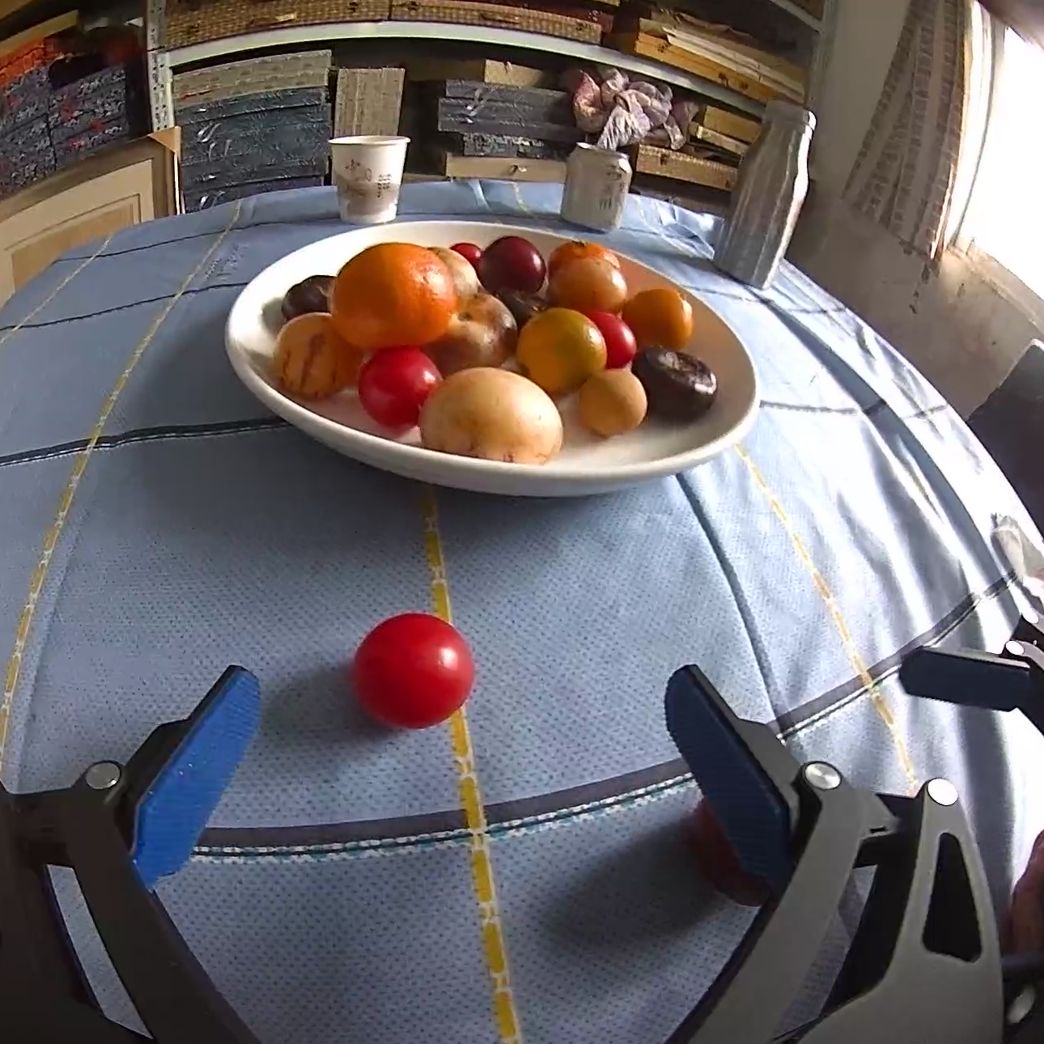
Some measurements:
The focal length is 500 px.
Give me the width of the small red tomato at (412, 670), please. 1.2 inches
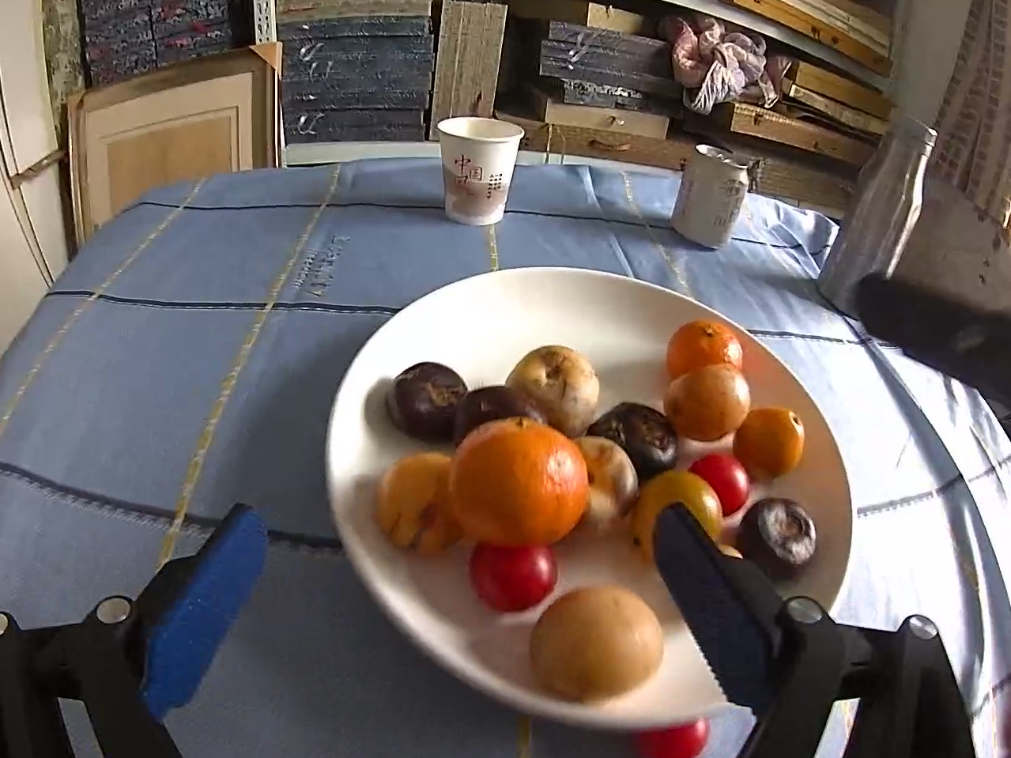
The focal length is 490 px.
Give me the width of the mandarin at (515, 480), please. 1.8 inches
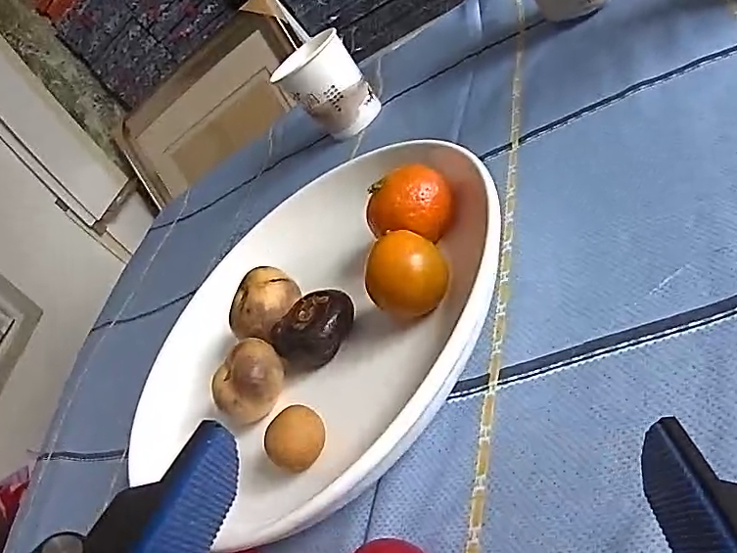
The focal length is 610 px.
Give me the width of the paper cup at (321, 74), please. 2.3 inches
